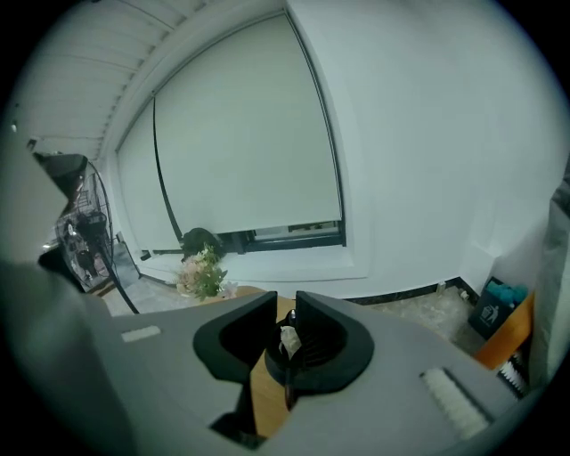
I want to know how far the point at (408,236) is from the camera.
23.7 inches
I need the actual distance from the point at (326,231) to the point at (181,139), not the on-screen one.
63.1 inches
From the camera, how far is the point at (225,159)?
35.4 inches
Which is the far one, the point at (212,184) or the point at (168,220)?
The point at (168,220)
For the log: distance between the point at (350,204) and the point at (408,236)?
15.5 inches
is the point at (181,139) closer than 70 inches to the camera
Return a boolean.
True
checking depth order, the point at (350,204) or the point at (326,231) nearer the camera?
The point at (350,204)
